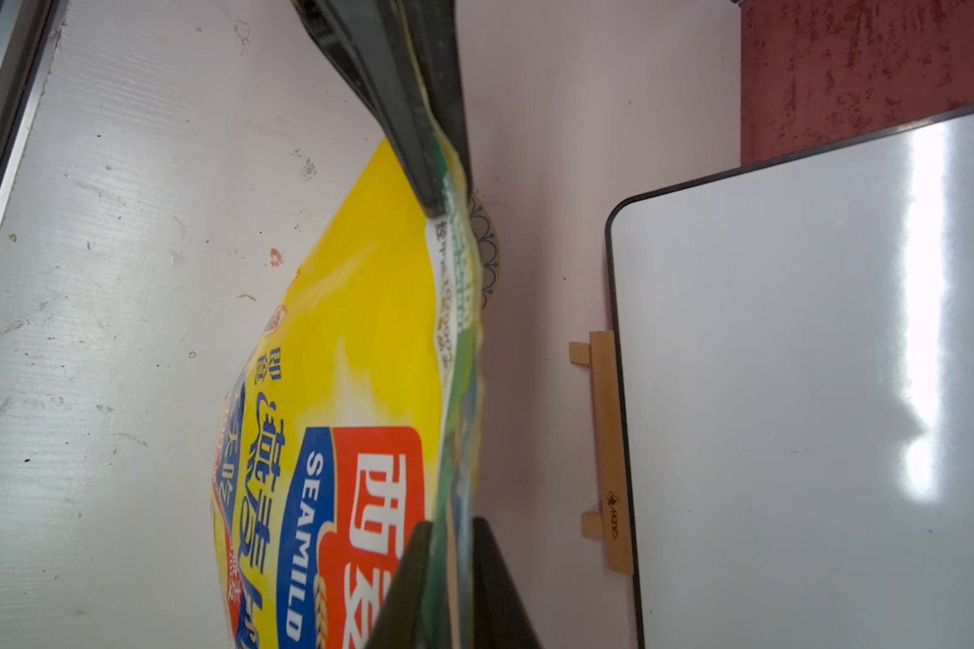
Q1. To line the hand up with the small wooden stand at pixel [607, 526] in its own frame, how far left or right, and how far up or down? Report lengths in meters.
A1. right: 0.136 / down: 0.211

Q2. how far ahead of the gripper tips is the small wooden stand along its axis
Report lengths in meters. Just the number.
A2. 0.167

